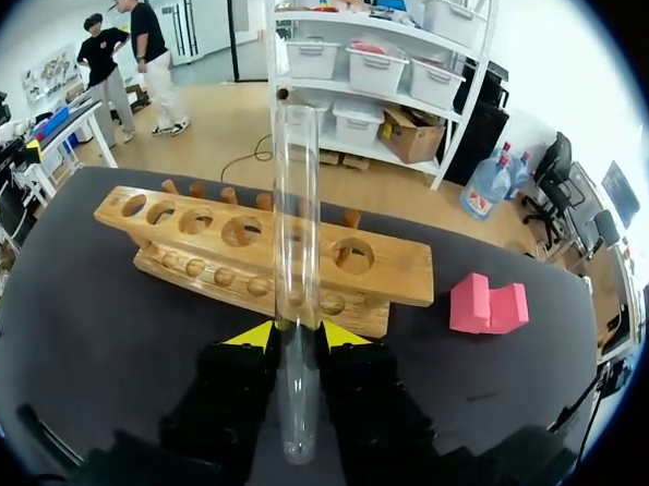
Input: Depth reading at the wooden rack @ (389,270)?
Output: Approximately 11.1 cm.
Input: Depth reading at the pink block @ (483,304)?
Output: Approximately 15.7 cm.
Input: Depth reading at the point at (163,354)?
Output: Approximately 13.9 cm.
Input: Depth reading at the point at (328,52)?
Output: Approximately 88.5 cm.
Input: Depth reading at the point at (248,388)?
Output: Approximately 6.0 cm.
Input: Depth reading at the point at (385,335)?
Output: Approximately 17.5 cm.
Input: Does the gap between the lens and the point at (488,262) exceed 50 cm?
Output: No.
